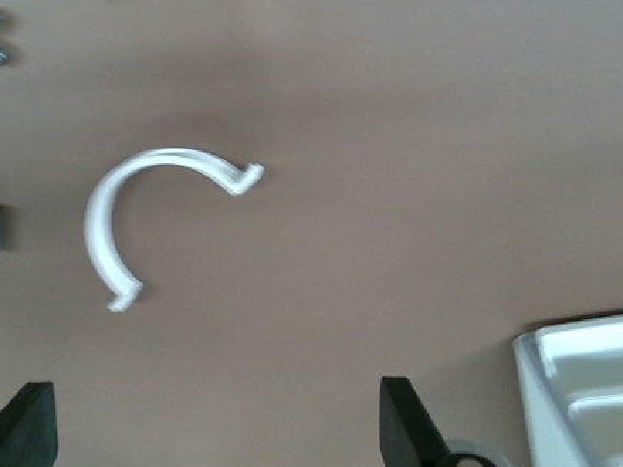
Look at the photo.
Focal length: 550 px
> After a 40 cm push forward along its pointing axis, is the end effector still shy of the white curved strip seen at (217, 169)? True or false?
false
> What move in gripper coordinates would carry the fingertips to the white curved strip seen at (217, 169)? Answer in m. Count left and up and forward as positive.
[0.023, 0.046, 0.314]
